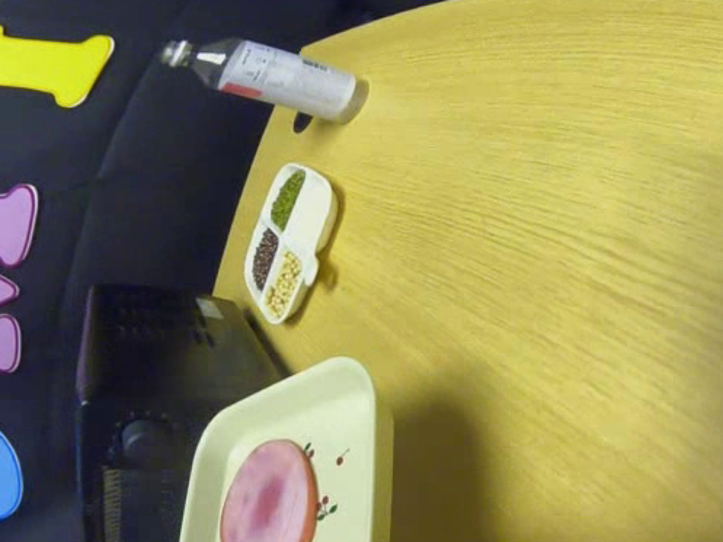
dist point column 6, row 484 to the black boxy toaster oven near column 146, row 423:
30.4 inches
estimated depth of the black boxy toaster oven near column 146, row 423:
11.1 inches
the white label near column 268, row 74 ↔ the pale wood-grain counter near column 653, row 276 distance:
13.7 inches
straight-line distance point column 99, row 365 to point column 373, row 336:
8.1 inches
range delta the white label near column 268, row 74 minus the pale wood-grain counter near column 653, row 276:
7.8 inches
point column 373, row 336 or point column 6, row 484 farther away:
Point column 6, row 484
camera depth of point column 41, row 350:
27.5 inches
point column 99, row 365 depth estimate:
12.0 inches
